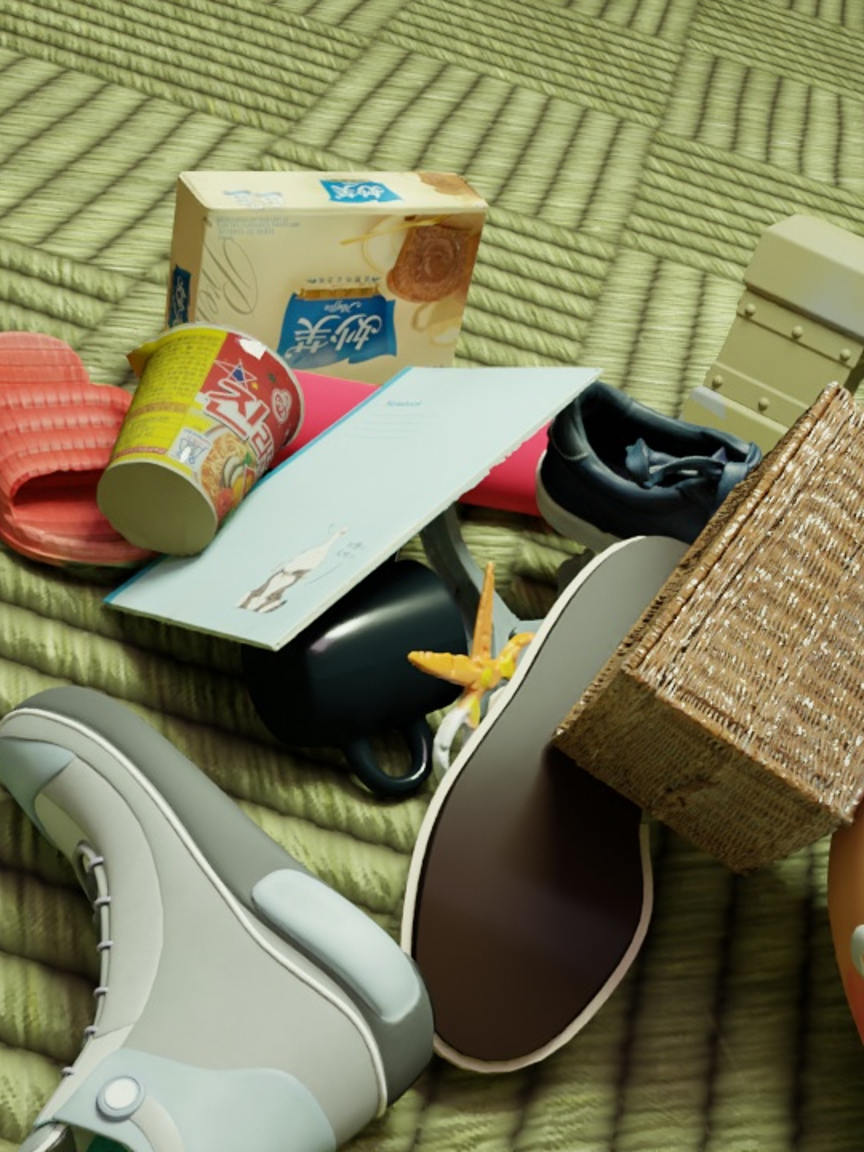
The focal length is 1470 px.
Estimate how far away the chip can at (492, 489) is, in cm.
97.0
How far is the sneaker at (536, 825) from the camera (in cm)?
73.8
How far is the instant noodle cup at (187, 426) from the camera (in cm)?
83.6
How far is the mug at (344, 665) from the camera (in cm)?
77.7
